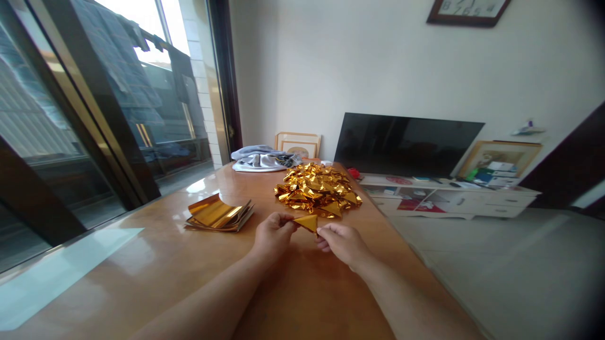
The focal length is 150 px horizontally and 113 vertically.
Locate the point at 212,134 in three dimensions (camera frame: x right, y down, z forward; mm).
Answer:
(-847, -494, 1398)

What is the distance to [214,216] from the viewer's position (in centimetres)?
43.3

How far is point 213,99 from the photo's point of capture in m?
1.19

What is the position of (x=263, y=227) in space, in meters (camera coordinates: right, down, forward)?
(-0.083, 0.146, 0.311)

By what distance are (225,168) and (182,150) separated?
441 mm

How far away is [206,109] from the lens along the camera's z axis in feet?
4.23

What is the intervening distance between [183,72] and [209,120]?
1381 millimetres

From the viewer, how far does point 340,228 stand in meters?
0.32

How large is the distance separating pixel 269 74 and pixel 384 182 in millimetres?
1670

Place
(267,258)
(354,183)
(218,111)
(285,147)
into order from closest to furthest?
(267,258) < (354,183) < (218,111) < (285,147)

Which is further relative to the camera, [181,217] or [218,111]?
[218,111]

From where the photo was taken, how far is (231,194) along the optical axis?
1.74m

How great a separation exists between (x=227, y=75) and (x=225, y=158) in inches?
34.23

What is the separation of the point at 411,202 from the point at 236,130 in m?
2.44

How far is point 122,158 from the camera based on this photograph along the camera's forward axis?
0.61m

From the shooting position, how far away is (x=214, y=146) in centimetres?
146.7

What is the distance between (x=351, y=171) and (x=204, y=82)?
59.70 inches

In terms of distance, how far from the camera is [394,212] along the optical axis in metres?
1.60

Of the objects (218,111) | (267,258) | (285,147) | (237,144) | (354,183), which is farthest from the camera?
(285,147)

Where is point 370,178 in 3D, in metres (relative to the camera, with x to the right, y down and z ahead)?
(0.682, 0.061, 1.534)

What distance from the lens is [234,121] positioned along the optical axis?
132.9 cm

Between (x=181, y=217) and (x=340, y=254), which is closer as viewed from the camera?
(x=340, y=254)
